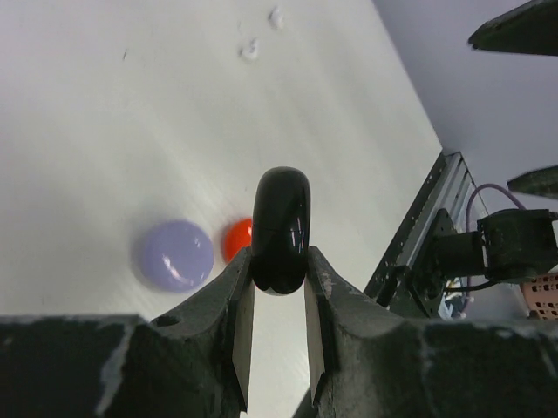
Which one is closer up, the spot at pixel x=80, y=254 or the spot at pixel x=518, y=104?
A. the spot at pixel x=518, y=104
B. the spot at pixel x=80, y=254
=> B
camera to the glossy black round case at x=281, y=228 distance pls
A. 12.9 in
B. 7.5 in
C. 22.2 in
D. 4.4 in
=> D
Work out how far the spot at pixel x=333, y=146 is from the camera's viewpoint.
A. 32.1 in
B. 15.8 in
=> B
